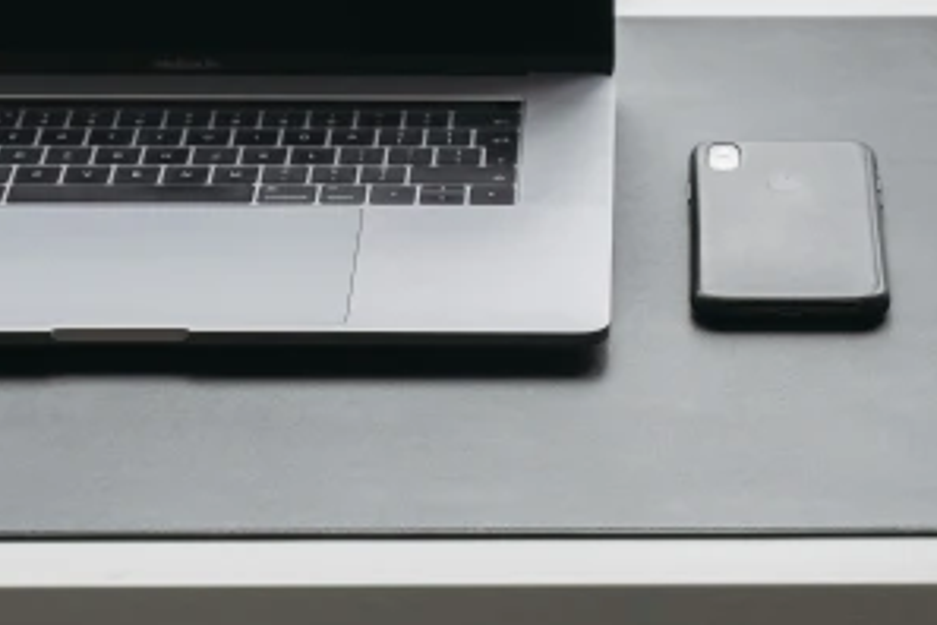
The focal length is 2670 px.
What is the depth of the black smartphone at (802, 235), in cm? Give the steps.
Edge pixels: (691, 235), (884, 235)
Physical size across the line of sight ≈ 8.3 cm
Size in pixels = 884 − 691 = 193 px
Distance = focal length × physical size / size in pixels = 2670 × 8.3 / 193 = 114.8 cm
